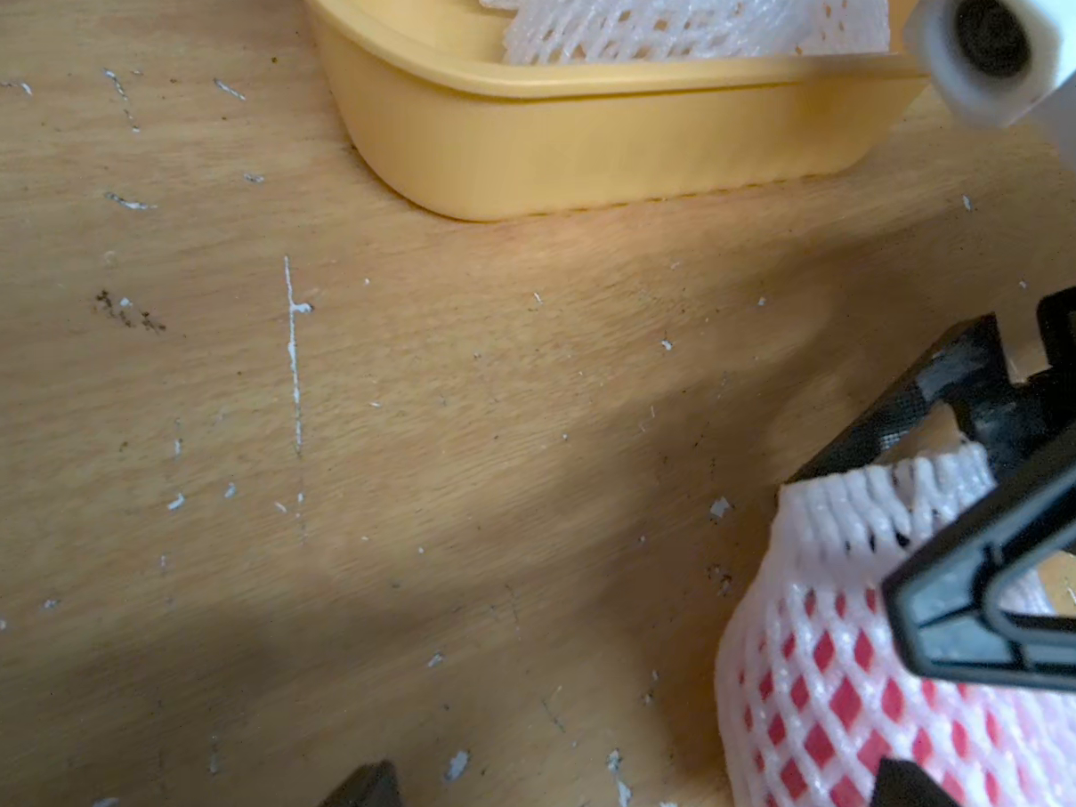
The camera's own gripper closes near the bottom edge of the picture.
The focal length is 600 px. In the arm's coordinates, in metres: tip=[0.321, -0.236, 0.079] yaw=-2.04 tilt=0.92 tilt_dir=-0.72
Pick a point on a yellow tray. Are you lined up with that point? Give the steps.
Yellow tray: pixel (488, 139)
Where the gripper would land if lowered vertically: (543, 772)
Gap right in the image ≈ -0.031 m
Gap up in the image ≈ 0.149 m
Image right, in the arm's axes = (cos(yaw), sin(yaw)) = (cos(-2.04), sin(-2.04)) = (-0.452, -0.892)
Image up, in the arm's axes = (-sin(yaw), cos(yaw)) = (0.892, -0.452)
Move = gap right × image right + gap up × image up = -0.031 × (-0.452, -0.892) + 0.149 × (0.892, -0.452) = (0.147, -0.040) m
Goal = tip + move = (0.321, -0.236) + (0.147, -0.040) = (0.468, -0.276) m
Distance to move = √(0.147² + (-0.040)²) = 0.152 m
Lined up (within 0.02 m)? 0.152 ≥ 0.02, so no
